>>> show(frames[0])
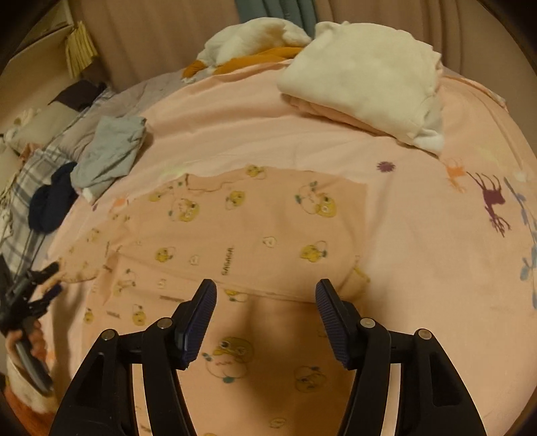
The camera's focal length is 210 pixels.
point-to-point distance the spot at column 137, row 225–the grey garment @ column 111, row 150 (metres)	0.314
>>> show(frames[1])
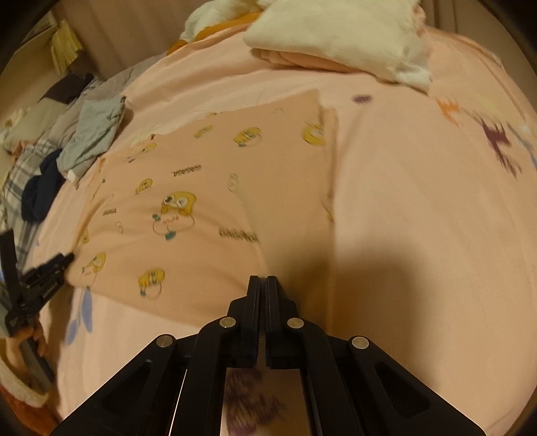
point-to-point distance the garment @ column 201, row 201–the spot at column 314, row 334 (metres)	0.120
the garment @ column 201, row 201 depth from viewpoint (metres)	0.149
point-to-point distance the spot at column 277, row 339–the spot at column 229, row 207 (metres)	0.094
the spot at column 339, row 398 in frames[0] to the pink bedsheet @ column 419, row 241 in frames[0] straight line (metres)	0.155
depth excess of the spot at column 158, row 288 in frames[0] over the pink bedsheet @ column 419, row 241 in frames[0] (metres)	0.034
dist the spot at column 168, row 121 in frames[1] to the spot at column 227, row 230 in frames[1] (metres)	0.276
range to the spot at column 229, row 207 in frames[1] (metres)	0.139
